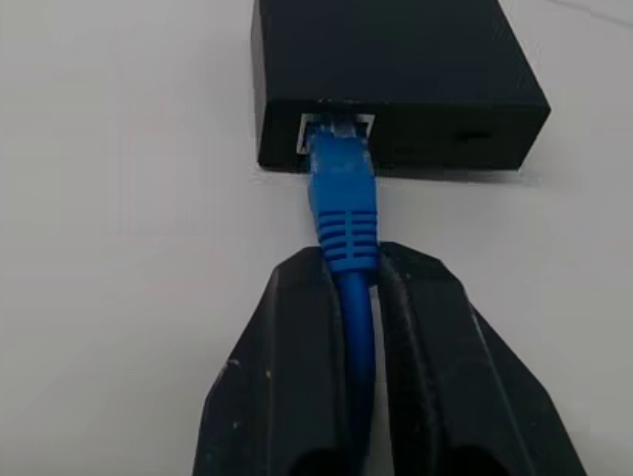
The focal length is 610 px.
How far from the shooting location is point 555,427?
0.216ft

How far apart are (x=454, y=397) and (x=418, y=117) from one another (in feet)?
0.214

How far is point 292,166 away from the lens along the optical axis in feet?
0.410

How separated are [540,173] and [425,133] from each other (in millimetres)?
34

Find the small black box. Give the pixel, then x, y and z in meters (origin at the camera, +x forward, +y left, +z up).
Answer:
(395,66), at (0.119, -0.015, 0.034)

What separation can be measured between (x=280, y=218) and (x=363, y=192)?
0.024 m

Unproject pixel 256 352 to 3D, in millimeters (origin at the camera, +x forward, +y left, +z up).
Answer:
(70, 7, -13)

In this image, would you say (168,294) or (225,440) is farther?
(168,294)

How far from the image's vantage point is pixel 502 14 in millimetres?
135

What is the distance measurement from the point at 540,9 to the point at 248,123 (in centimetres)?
10.9

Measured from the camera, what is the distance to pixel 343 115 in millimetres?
114

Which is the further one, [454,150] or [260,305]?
[454,150]

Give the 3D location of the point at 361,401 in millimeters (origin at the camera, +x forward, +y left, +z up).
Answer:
(84, -6, -22)

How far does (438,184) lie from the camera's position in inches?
5.06

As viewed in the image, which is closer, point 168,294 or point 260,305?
point 260,305

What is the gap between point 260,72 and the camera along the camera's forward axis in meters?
0.121

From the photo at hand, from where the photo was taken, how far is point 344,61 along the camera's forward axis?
0.118 m

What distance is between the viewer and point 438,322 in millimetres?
72
